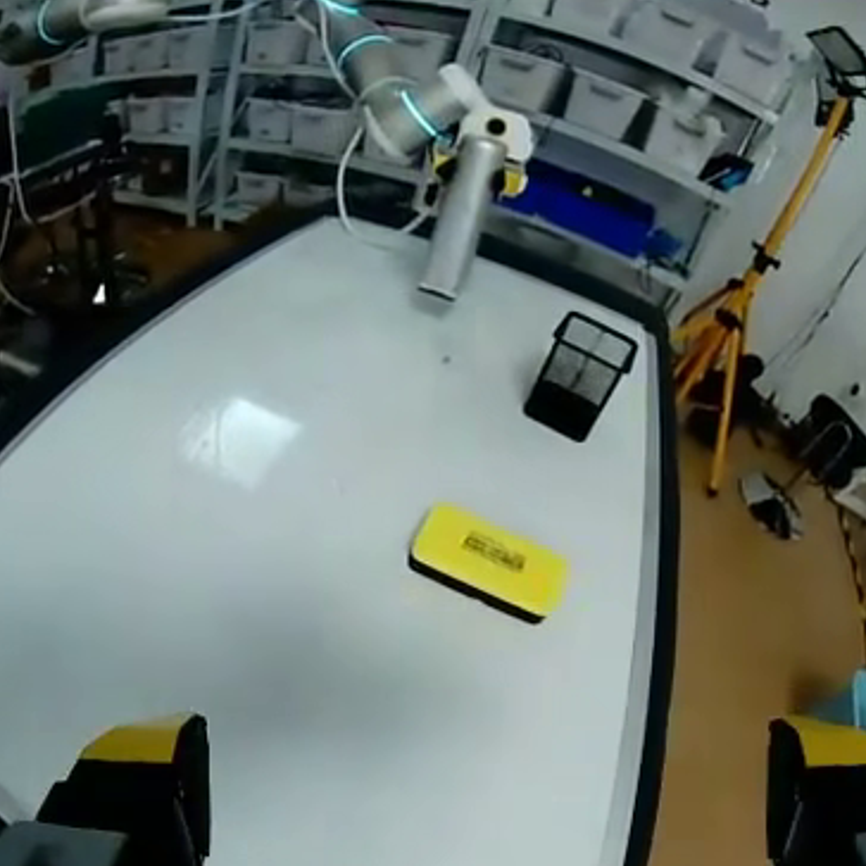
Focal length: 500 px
- Please estimate the real-world length of the yellow rectangular eraser, taking its longest visible dimension.
1. 0.11 m
2. 0.05 m
- 1
